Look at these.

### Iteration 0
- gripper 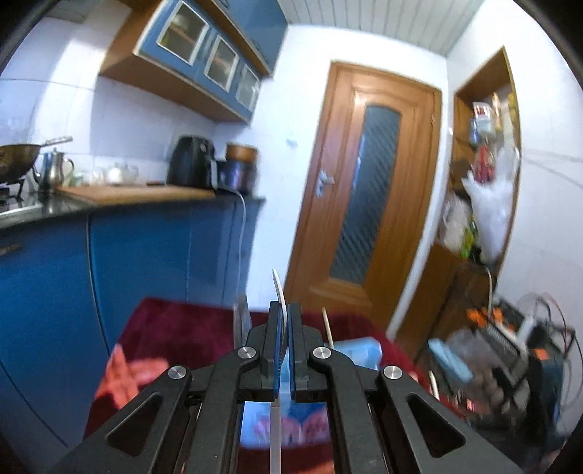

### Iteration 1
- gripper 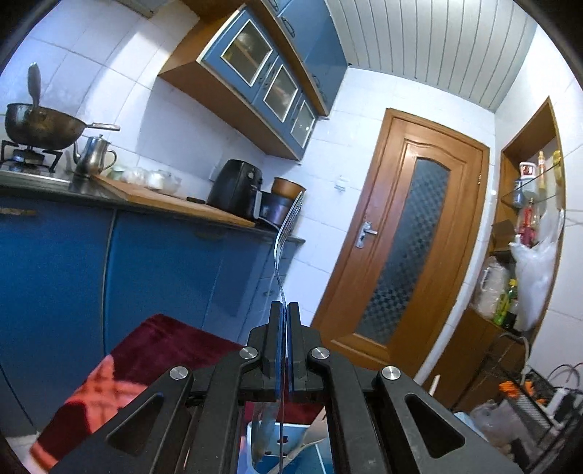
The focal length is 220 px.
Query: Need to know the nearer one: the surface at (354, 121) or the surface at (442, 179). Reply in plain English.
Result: Should be the surface at (442, 179).
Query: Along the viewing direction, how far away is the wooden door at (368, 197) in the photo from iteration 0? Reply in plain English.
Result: 1.41 m from the camera.
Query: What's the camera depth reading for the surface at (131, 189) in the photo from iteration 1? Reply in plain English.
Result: Around 0.51 m.
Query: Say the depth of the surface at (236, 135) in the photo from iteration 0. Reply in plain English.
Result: The camera is 1.52 m from the surface at (236, 135) in the photo from iteration 0.
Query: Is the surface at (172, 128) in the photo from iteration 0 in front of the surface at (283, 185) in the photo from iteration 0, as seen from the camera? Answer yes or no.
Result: yes
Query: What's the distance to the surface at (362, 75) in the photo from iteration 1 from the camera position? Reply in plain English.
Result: 1.40 m, roughly.
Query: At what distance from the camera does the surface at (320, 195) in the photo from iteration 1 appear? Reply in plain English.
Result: Around 1.53 m.
